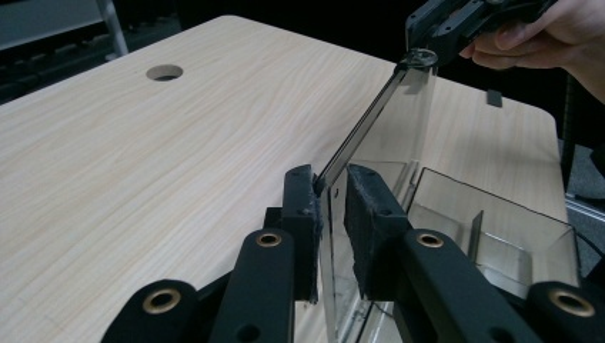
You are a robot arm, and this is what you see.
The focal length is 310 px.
**Question:** Estimate, in the real 3D scene, the distance from the point at column 470, row 159 to the point at column 62, row 209.
**Answer:** 418 mm

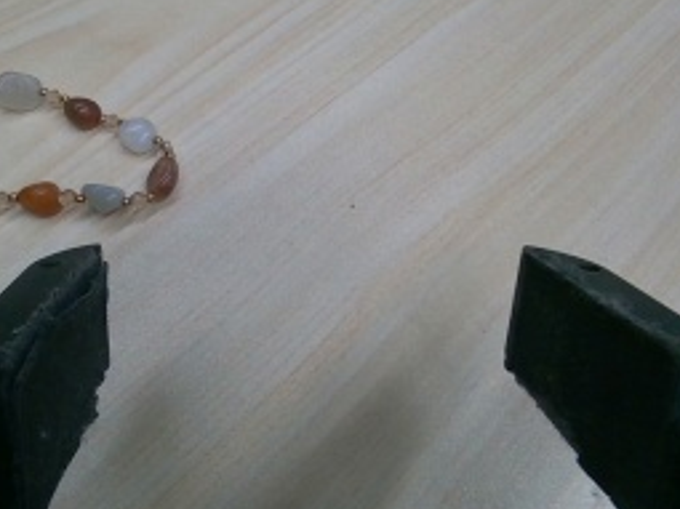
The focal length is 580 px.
**Question:** Estimate, in the real 3D scene, the distance from the point at column 182, row 67 to the point at column 489, row 321.
**Answer:** 104 mm

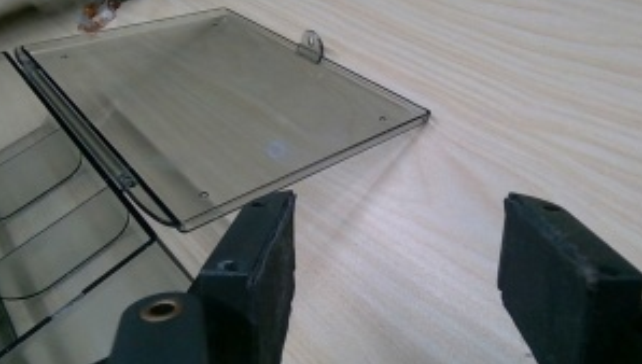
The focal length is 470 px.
**Question:** Estimate, in the real 3D scene, the distance from the point at column 5, row 121 to the point at column 574, row 350.
**Answer:** 331 mm

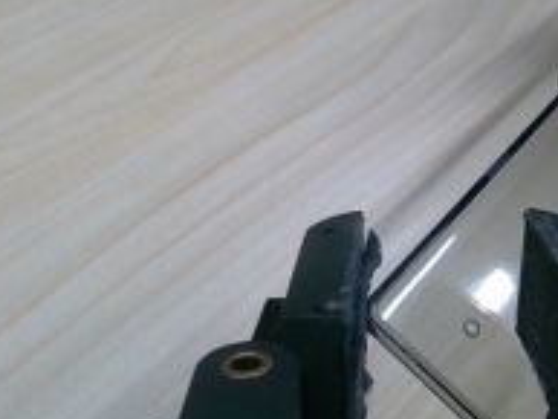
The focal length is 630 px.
**Question:** Estimate, in the real 3D scene, the distance from the point at column 354, row 125 to the point at column 125, row 183.
**Answer:** 83 mm

